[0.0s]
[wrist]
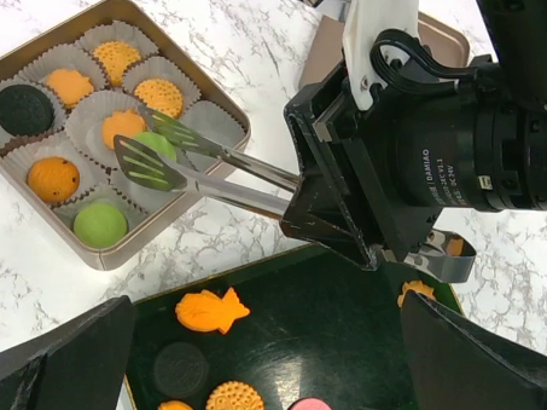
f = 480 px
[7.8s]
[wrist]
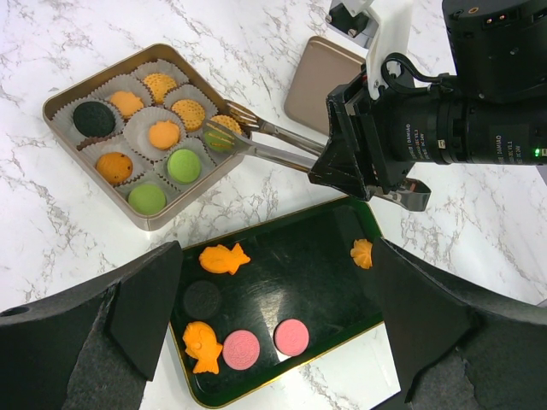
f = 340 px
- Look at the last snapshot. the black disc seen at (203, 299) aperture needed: 43 millimeters
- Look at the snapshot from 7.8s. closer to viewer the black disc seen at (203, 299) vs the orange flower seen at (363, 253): The black disc
